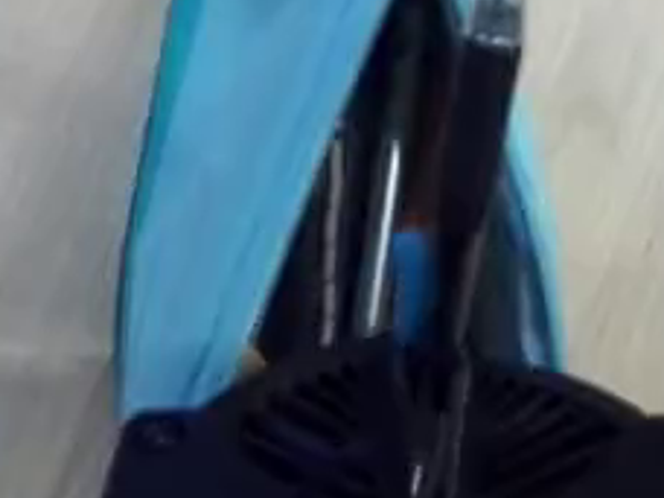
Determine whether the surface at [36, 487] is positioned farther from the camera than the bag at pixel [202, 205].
Yes
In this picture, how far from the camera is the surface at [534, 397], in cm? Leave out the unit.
15.9
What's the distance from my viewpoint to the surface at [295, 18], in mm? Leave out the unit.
251
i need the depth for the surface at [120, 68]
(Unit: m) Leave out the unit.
0.312
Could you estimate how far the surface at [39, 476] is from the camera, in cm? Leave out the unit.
30.3
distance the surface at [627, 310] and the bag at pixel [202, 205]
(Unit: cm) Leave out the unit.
17.1
